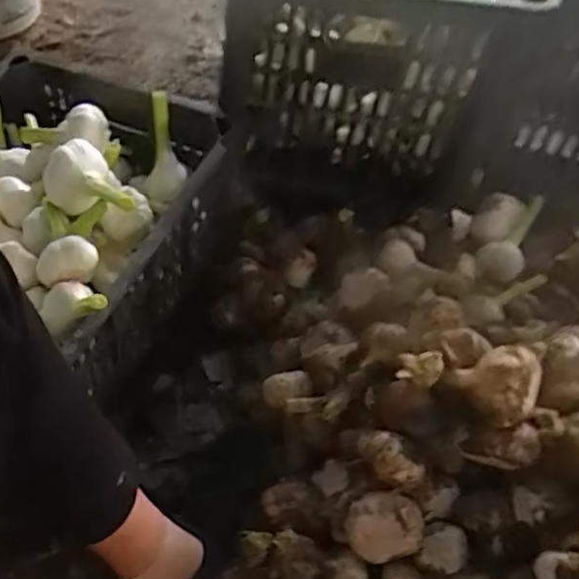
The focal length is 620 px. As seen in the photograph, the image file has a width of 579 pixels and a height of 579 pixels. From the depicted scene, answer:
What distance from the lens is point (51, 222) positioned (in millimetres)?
603

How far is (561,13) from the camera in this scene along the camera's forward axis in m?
0.842

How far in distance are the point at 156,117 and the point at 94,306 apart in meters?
0.292

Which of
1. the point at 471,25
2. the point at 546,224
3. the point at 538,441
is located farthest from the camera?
the point at 546,224

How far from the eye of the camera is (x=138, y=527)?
0.474 metres

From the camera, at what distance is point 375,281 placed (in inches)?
28.60

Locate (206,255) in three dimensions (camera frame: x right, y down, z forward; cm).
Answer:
(-10.8, -3.7, 79.5)

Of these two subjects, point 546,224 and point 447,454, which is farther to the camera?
point 546,224

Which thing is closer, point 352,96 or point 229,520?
point 229,520

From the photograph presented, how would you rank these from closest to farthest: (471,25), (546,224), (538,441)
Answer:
(538,441)
(471,25)
(546,224)

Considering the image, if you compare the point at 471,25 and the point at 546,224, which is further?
the point at 546,224

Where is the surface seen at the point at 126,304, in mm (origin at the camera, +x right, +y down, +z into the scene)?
(-160, 15, 604)

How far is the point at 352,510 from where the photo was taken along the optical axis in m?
0.563

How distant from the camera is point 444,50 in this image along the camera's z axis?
76.0 centimetres

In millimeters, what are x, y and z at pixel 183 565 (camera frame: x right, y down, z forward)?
(-92, 248, 522)

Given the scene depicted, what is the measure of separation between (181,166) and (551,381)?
42.8 centimetres

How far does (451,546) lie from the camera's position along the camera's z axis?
1.880 ft

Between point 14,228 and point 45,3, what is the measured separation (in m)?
0.631

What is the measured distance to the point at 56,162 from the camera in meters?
0.600

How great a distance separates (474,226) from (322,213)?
176mm

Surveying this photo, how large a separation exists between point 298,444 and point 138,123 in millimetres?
420

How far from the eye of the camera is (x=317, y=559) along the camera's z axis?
57.5 cm

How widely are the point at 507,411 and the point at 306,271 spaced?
0.335 metres
